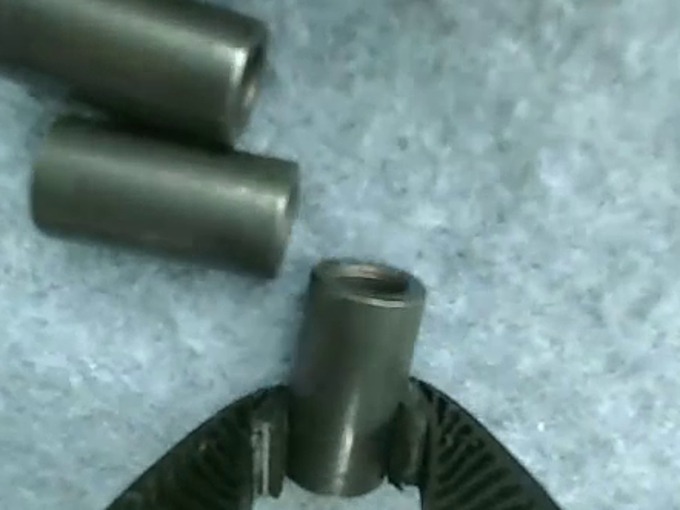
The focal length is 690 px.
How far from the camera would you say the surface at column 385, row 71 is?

103 millimeters or so.

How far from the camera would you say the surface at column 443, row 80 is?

103 millimeters or so.

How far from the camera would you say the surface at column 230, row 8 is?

102 millimeters or so.

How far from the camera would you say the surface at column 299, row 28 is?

102 millimeters or so.

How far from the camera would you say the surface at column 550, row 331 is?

113 millimeters or so.

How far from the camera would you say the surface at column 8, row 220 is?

113 millimeters or so.

